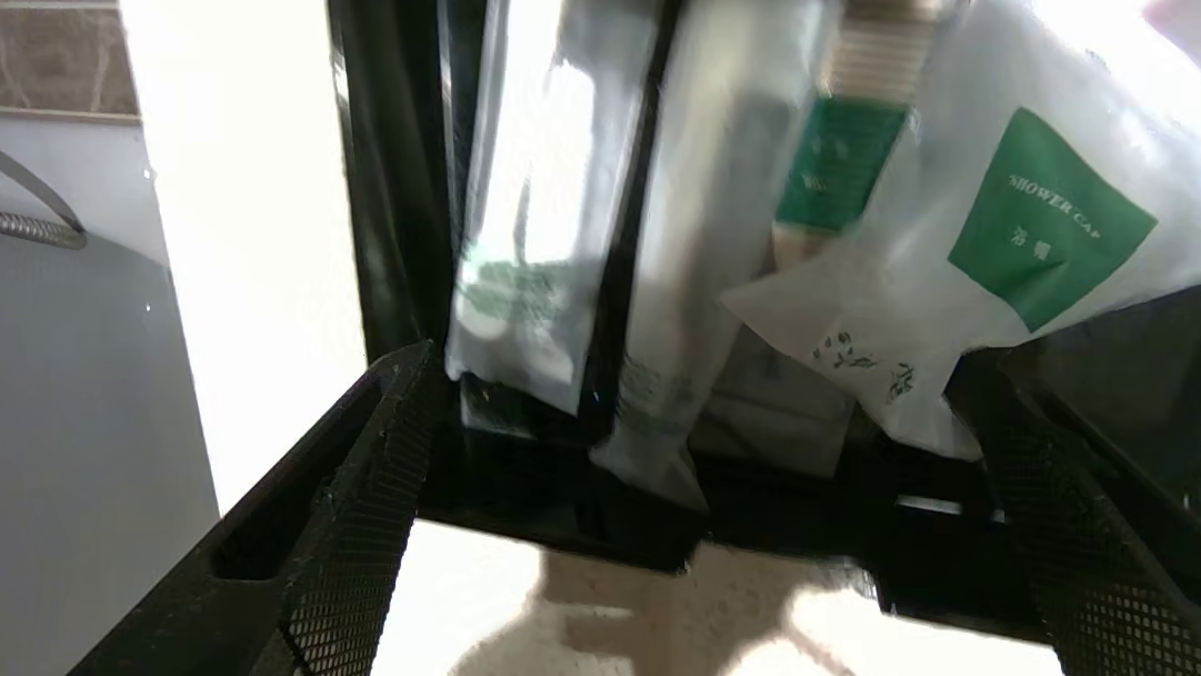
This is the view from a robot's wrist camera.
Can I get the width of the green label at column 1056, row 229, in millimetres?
28 millimetres
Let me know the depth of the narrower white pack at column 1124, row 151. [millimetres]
119 millimetres
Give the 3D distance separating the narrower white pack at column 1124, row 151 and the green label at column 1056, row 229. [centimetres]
1.5 centimetres
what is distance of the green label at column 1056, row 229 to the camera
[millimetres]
126 millimetres
